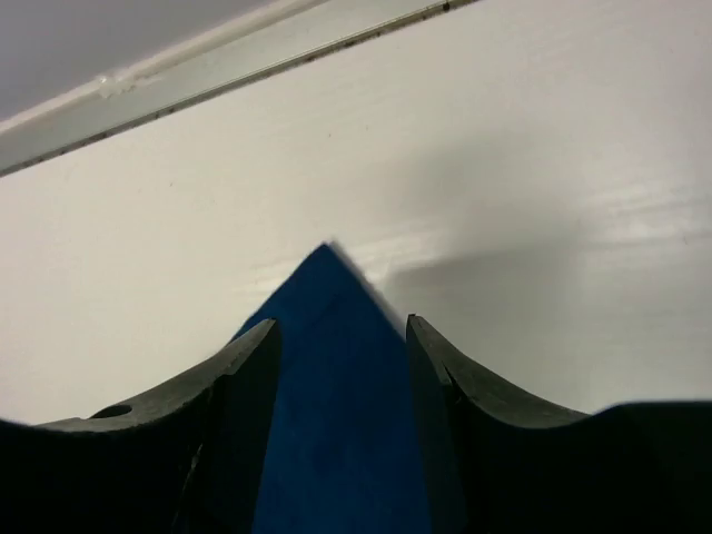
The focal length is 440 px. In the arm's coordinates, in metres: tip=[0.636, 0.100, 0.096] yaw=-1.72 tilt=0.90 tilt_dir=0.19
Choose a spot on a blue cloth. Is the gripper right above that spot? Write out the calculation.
Blue cloth: at (342, 473)
Where the gripper would land: (388, 309)
Offset right in the picture ≈ -0.025 m
Offset up in the picture ≈ -0.081 m
Picture right, in the arm's axes = (cos(yaw), sin(yaw)) = (cos(-1.72), sin(-1.72)) = (-0.149, -0.989)
Picture up, in the arm's axes = (-sin(yaw), cos(yaw)) = (0.989, -0.149)
Move = offset right · picture right + offset up · picture up = -0.025 · (-0.149, -0.989) + (-0.081) · (0.989, -0.149) = (-0.076, 0.037) m
New position = tip + move = (0.636, 0.100) + (-0.076, 0.037) = (0.560, 0.137) m
Distance to move = √((-0.076)² + 0.037²) = 0.085 m
Lined up (within 0.02 m)? 0.085 ≥ 0.02, so no
